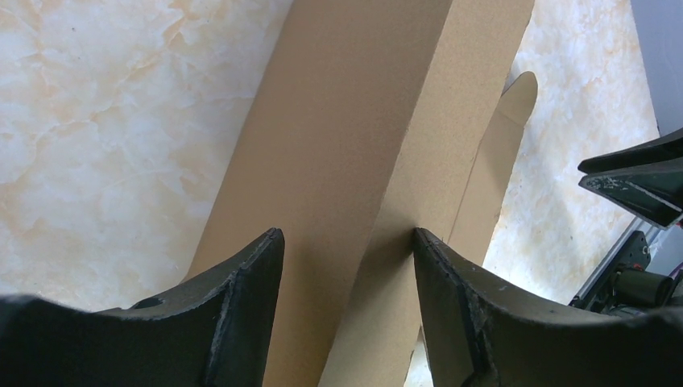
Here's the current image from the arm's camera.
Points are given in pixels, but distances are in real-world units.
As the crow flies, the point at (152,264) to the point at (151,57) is 15 centimetres.
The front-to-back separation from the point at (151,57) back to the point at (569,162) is 24 centimetres.
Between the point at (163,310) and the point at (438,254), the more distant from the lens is the point at (438,254).
